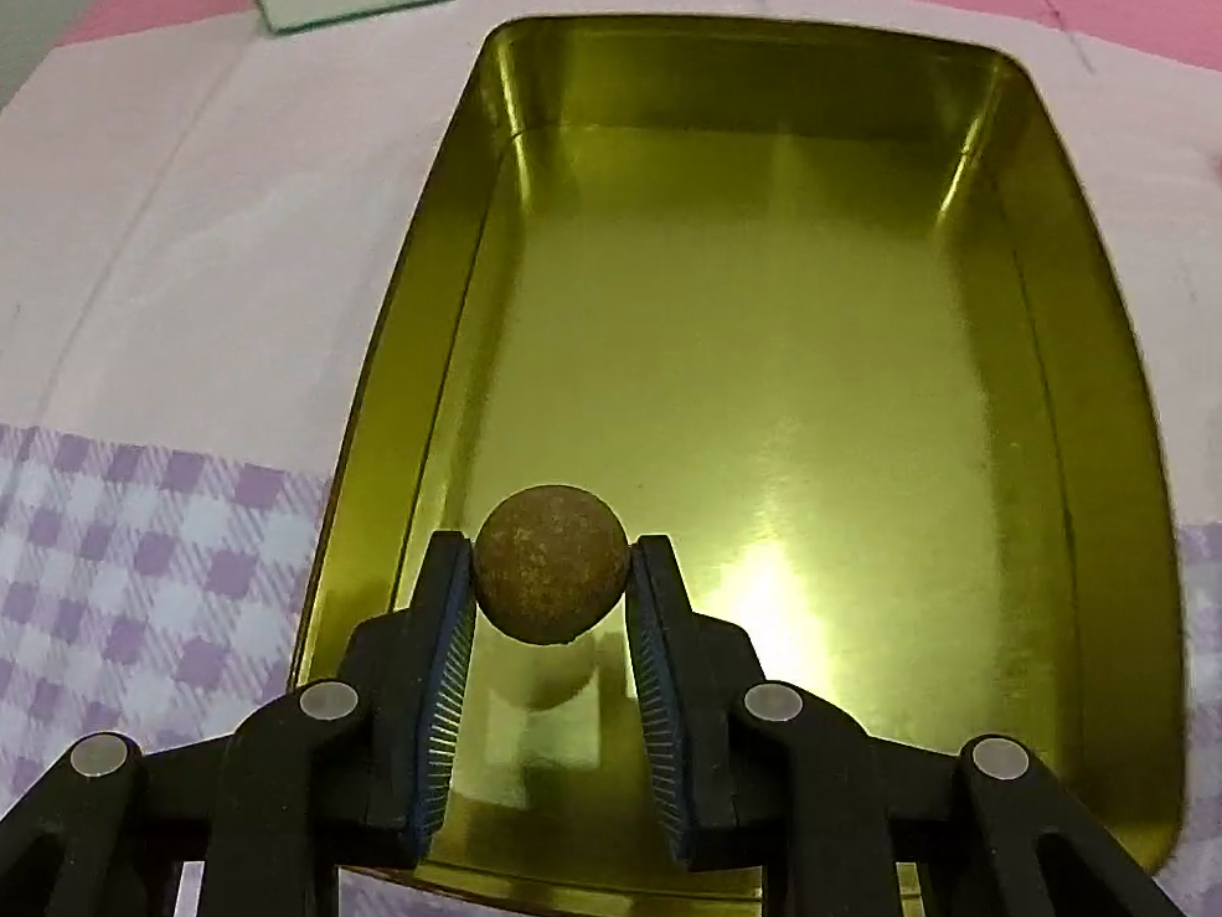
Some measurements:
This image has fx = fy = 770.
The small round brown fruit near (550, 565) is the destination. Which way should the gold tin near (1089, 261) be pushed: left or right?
left
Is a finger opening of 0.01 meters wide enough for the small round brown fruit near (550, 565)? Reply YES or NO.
NO
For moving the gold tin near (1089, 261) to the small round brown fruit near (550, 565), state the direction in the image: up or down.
down
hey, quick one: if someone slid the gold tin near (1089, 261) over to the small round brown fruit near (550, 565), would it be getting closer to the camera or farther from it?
closer
